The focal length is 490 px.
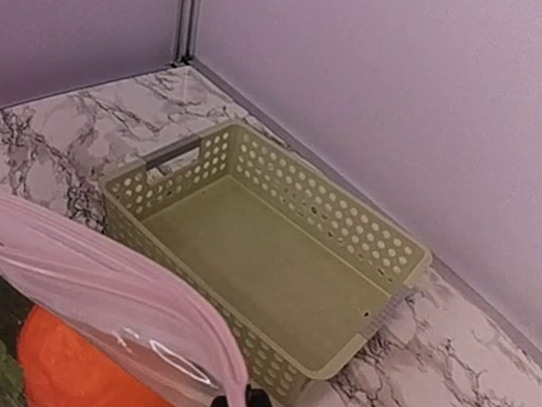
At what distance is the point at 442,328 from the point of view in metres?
0.518

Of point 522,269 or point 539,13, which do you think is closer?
point 539,13

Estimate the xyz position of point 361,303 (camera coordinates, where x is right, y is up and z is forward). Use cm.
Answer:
(10.0, -11.0, 52.4)

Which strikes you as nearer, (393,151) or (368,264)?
(368,264)

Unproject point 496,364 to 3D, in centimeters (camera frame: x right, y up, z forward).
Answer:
(25.6, -18.3, 49.2)

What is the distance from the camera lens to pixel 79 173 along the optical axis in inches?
23.28

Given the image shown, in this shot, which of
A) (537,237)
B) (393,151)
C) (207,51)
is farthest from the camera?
(207,51)

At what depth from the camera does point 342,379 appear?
1.477ft

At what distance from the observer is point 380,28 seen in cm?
58.1

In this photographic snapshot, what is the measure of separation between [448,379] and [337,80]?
0.420 meters

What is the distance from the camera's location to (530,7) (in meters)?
0.427

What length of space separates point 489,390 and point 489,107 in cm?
30.9

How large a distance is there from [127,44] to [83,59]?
90 mm

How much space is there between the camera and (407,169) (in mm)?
622

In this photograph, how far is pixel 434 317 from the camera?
1.733 feet

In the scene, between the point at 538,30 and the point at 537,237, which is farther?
the point at 537,237

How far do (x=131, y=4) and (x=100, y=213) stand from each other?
0.441 meters

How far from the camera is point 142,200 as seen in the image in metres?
0.533

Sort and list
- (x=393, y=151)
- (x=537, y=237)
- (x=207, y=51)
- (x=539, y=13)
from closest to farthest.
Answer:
(x=539, y=13), (x=537, y=237), (x=393, y=151), (x=207, y=51)

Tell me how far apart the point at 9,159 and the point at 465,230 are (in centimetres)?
60.0

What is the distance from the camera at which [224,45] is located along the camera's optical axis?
2.757 ft

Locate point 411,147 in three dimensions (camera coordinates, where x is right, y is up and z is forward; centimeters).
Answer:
(18.2, 7.0, 60.7)

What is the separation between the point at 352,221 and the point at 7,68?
59.8cm
